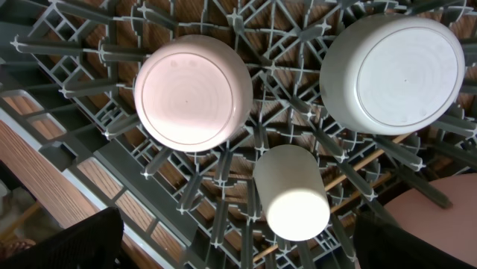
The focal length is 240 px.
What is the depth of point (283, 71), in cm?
27.9
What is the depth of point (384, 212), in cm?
26.8
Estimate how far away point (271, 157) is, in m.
0.266
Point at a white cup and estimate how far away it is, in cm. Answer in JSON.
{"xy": [288, 181], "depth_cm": 21.6}
